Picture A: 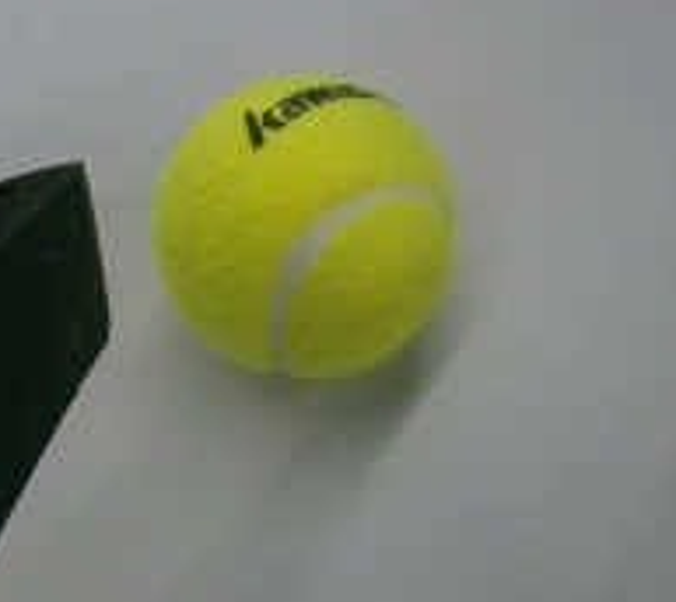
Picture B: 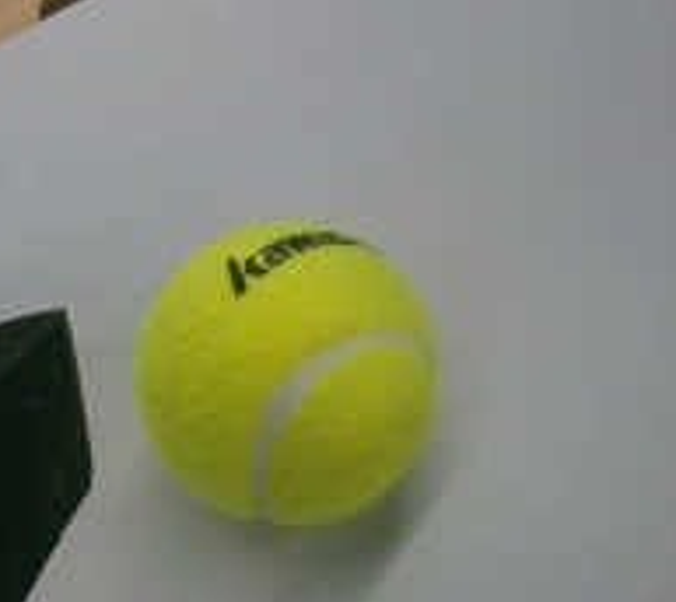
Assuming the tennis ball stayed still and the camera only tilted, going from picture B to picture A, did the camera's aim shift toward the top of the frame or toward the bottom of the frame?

toward the bottom of the frame

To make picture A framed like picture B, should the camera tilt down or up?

up

